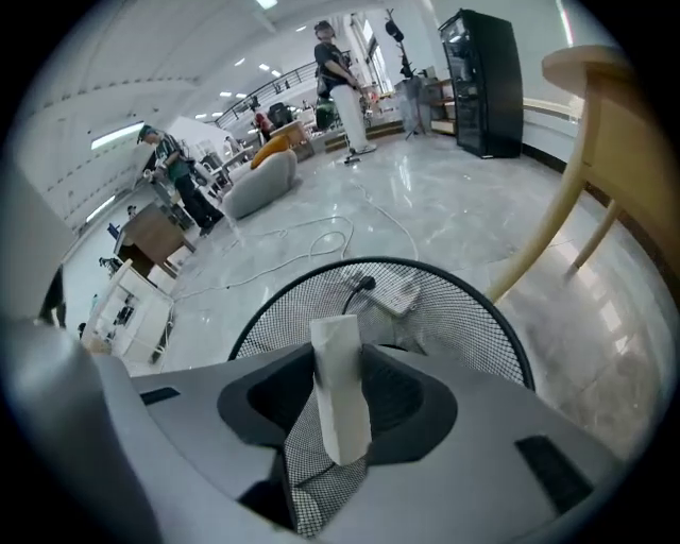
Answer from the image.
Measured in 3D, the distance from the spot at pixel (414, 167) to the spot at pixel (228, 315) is 52.8 inches.
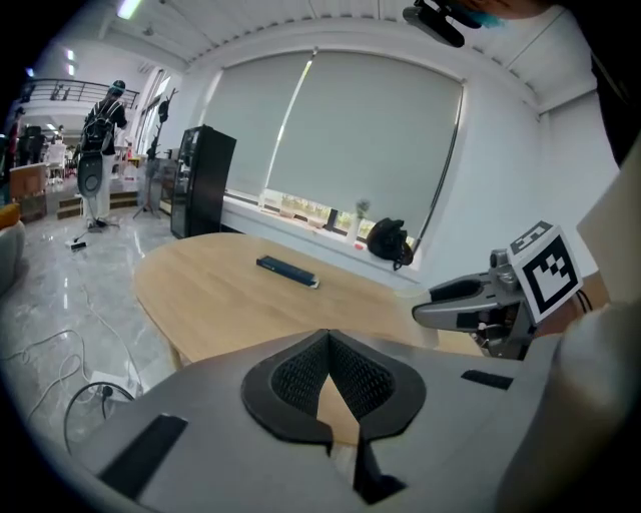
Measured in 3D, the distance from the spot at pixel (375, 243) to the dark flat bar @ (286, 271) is 38.7 inches.
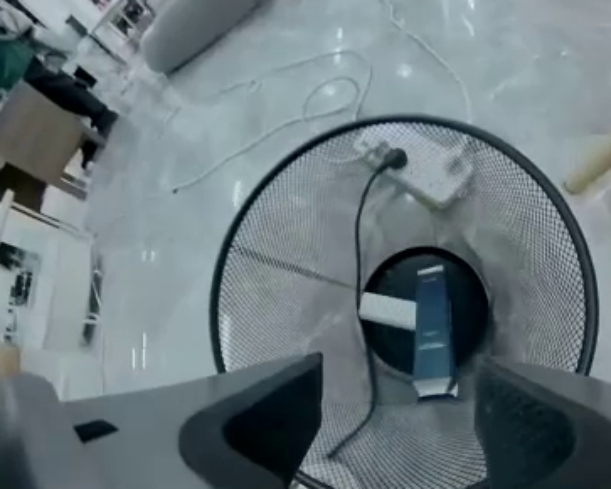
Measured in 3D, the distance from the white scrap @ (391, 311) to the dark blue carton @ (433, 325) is 3.6 inches.
